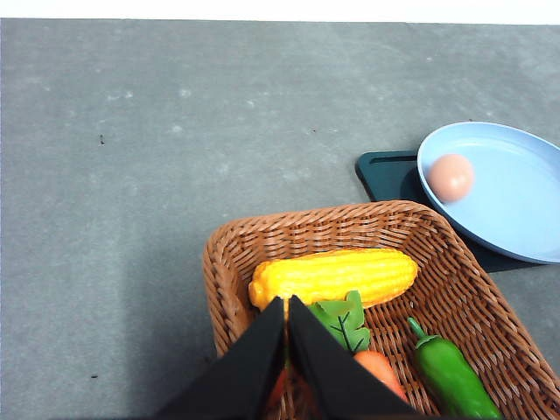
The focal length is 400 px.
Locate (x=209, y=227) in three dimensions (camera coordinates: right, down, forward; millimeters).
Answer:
(-76, 16, 368)

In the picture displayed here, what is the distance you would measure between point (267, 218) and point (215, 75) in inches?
12.59

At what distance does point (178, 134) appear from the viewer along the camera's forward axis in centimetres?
45.0

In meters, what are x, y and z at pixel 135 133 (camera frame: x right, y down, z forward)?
(-0.173, -0.084, 0.441)

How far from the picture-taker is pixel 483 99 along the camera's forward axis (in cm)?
60.1

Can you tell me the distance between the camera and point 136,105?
18.71 inches

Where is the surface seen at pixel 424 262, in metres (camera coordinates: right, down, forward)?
(0.110, 0.044, 0.328)

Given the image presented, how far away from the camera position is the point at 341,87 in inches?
22.35

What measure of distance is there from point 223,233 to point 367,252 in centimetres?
11.0

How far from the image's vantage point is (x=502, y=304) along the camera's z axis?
0.280 meters

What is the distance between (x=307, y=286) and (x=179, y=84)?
0.362 metres

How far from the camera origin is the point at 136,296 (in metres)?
0.313

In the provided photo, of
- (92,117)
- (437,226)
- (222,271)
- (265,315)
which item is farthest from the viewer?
(92,117)

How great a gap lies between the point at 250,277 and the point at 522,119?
1.616ft

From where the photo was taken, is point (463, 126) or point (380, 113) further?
point (380, 113)

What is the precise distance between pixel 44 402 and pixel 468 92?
0.633 metres

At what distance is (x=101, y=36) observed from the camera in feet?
1.872

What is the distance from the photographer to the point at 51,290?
306 millimetres

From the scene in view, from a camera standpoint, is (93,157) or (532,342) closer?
(532,342)

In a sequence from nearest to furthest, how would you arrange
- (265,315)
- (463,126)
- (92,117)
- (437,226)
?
(265,315)
(437,226)
(92,117)
(463,126)

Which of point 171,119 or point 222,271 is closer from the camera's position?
point 222,271

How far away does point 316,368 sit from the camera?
0.083 metres

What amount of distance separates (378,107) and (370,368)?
391 mm
